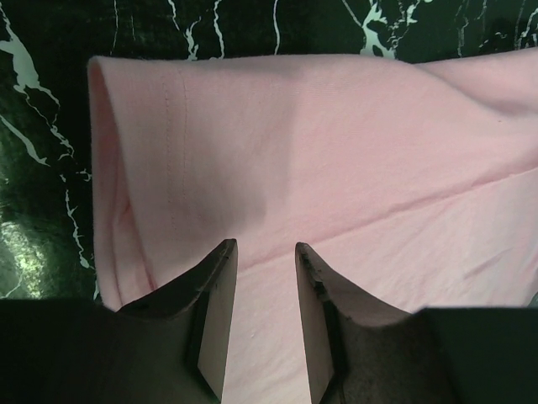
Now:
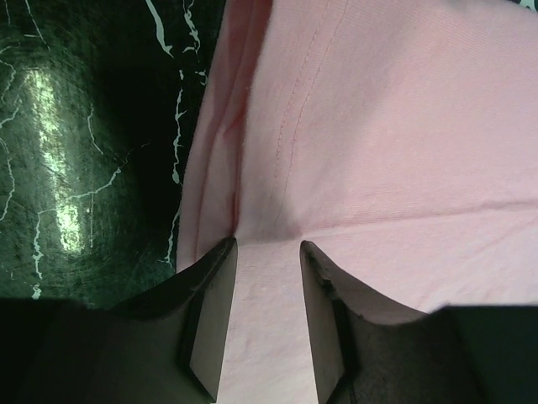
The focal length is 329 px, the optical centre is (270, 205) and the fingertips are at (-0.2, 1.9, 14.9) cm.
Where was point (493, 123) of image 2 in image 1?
[374, 143]
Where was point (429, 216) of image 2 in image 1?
[343, 233]
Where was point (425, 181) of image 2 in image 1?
[329, 205]
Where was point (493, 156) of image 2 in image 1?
[385, 168]
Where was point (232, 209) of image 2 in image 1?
[148, 278]
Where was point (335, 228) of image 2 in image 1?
[254, 267]
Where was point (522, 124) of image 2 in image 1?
[401, 138]
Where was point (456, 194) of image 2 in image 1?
[362, 208]
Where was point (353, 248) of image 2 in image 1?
[279, 276]
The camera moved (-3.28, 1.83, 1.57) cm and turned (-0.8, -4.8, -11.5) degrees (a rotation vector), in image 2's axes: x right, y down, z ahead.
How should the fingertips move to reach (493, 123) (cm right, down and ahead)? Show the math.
In image 1: (374, 143)
Lens distortion: small
Corrected for the turn = (374, 143) rotated by (0.8, 4.8, 11.5) degrees = (417, 162)
Shift in x = 417 - 493 = -76 px
Pixels from centre = 417 - 270 = 147 px
Depth = (focal length · move right - pixels from centre · move ahead) / shift = (329 · (-3.28) - 147 · 1.57) / (-76) = (-1079.12 - 230.79) / (-76) = -1309.91 / (-76) = 17.2 cm
Right of the camera = (x - centre x) · depth / focal length = (493 - 270) · 17.2 / 329 = 11.7 cm
Down from the camera = (y - centre y) · depth / focal length = (123 - 205) · 17.2 / 329 = -4.3 cm
From the fingertips = (right, down, depth) - fingertips = (11.7, -4.3, 17.2) - (-0.2, 1.9, 14.9) = (11.9, -6.2, 2.3) cm
Would the fingertips close on that exact spot? no
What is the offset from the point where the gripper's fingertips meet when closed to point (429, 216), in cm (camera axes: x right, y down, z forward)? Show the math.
In image 1: (343, 233)
Lens distortion: small
Corrected for the turn = (343, 233) rotated by (0.8, 4.8, 11.5) degrees = (365, 246)
Shift in x = 365 - 429 = -64 px
Pixels from centre = 365 - 270 = 95 px
Depth = (focal length · move right - pixels from centre · move ahead) / shift = (329 · (-3.28) - 95 · 1.57) / (-64) = (-1079.12 - 149.15) / (-64) = -1228.27 / (-64) = 19.2 cm
Right of the camera = (x - centre x) · depth / focal length = (429 - 270) · 19.2 / 329 = 9.3 cm
Down from the camera = (y - centre y) · depth / focal length = (216 - 205) · 19.2 / 329 = 0.6 cm
From the fingertips = (right, down, depth) - fingertips = (9.3, 0.6, 19.2) - (-0.2, 1.9, 14.9) = (9.5, -1.3, 4.3) cm
Would the fingertips close on that exact spot? no
